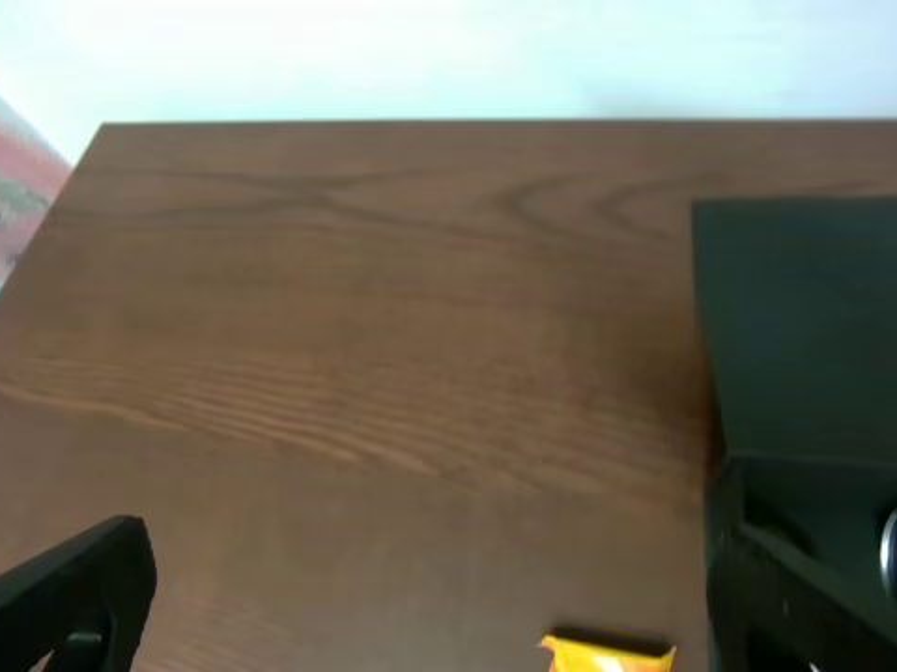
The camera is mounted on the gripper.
Q1. need to line the fingers up with the container seen at <853, 318>, which way, left or right?
A1. right

Q2. Please estimate how far the container seen at <853, 318> lies ahead of the gripper tips along its pointing axis.
A2. 29.5 centimetres

